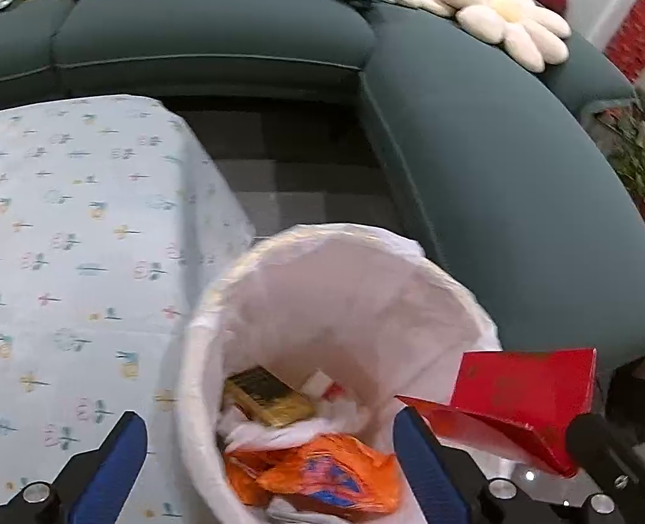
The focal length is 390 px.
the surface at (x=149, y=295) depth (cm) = 25
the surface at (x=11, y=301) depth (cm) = 21
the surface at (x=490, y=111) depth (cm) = 68
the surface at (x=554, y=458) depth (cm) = 12
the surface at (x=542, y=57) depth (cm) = 100
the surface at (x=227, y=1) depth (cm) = 68
